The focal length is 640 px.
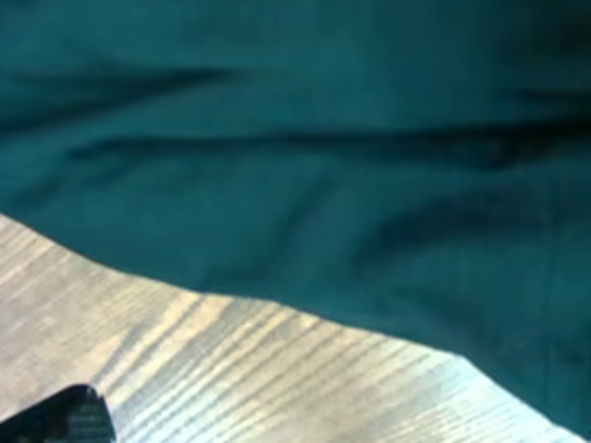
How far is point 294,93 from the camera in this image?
0.815 ft

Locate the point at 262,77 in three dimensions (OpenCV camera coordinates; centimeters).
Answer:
(-1.2, -5.5, 24.9)

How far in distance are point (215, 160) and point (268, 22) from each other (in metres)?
0.062

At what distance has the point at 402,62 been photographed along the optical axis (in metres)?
0.229

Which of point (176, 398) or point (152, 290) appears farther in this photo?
point (176, 398)

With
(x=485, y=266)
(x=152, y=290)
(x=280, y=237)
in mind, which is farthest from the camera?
(x=152, y=290)

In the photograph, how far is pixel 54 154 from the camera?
29.0cm

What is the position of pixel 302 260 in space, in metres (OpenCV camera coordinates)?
(0.004, 0.016, 0.271)

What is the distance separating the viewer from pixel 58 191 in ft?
0.978

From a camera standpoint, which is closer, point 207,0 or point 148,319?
point 207,0

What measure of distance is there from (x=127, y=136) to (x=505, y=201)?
0.508ft

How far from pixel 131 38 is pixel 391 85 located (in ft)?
0.338

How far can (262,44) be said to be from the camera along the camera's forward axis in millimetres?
242

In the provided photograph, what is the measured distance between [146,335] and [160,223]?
3.21 inches

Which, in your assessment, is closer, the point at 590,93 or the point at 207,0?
the point at 590,93

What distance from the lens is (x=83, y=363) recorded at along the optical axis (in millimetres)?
366

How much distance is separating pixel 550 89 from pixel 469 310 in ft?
0.299

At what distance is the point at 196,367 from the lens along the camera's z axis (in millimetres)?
343

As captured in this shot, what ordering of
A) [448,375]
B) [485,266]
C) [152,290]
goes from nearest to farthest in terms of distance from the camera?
[485,266]
[448,375]
[152,290]

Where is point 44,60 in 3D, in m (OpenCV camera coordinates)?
(-0.100, -0.066, 0.276)

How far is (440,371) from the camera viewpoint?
0.298m

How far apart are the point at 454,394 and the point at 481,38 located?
172 mm

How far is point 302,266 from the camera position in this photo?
271mm
